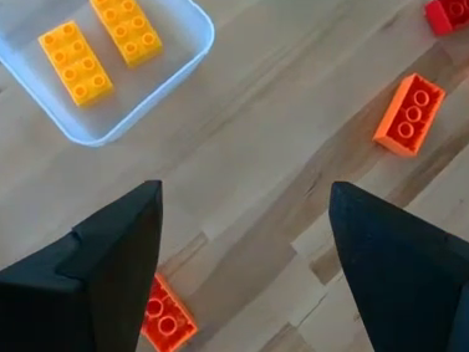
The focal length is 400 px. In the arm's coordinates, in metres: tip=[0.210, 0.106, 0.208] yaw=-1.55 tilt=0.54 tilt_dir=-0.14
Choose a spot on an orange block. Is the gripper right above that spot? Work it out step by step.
Orange block: pixel (408, 117)
Spot straight below the gripper: (203, 205)
Offset right in the image: about 0.171 m
Offset up in the image: about 0.073 m
Image right, in the arm's axes = (cos(yaw), sin(yaw)) = (cos(-1.55), sin(-1.55)) = (0.021, -1.000)
Image up, in the arm's axes = (-sin(yaw), cos(yaw)) = (1.000, 0.021)
Move = offset right * image right + offset up * image up = 0.171 * (0.021, -1.000) + 0.073 * (1.000, 0.021) = (0.077, -0.169) m
Goal = tip + move = (0.210, 0.106) + (0.077, -0.169) = (0.287, -0.063) m
Length of the move = sqrt(0.077^2 + (-0.169)^2) = 0.186 m
Lined up (within 0.02 m)? 0.186 >= 0.02, so no
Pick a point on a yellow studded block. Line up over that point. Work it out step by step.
Yellow studded block: pixel (121, 15)
Spot straight below the gripper: (203, 205)
Offset right in the image: about -0.070 m
Offset up in the image: about 0.153 m
Image right, in the arm's axes = (cos(yaw), sin(yaw)) = (cos(-1.55), sin(-1.55)) = (0.021, -1.000)
Image up, in the arm's axes = (-sin(yaw), cos(yaw)) = (1.000, 0.021)
Move = offset right * image right + offset up * image up = -0.070 * (0.021, -1.000) + 0.153 * (1.000, 0.021) = (0.152, 0.073) m
Goal = tip + move = (0.210, 0.106) + (0.152, 0.073) = (0.362, 0.179) m
Length of the move = sqrt(0.152^2 + 0.073^2) = 0.169 m
Lined up before the move (within 0.02 m)? 0.169 >= 0.02, so no
